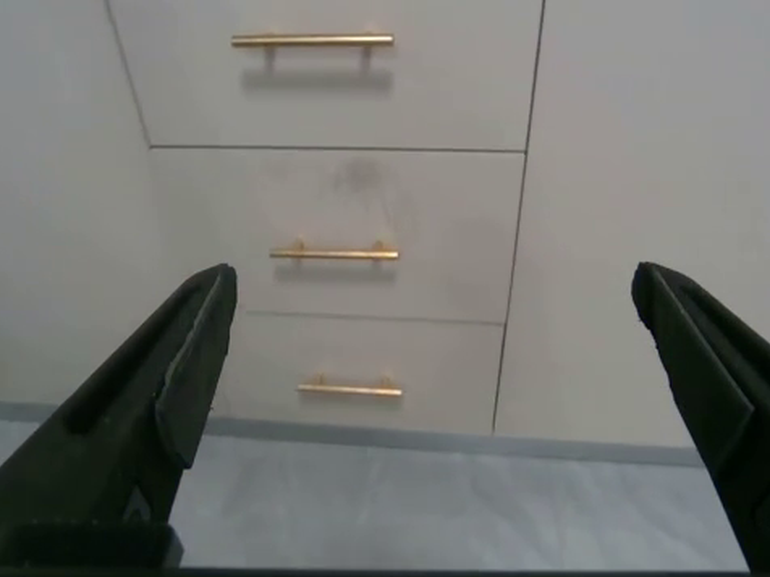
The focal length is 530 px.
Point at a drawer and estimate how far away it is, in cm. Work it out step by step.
Pixel: (431, 91)
Opposite edges: (131, 75), (533, 75)
Apparent size = 533 - 131 = 402 px
True size: about 41.7 cm
Distance = focal length * true size / apparent size = 530 * 41.7 / 402 = 55.0 cm
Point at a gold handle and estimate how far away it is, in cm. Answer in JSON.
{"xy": [385, 390], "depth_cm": 81.3}
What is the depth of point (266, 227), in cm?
67.0
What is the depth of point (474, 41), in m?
0.52
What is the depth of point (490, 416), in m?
0.88
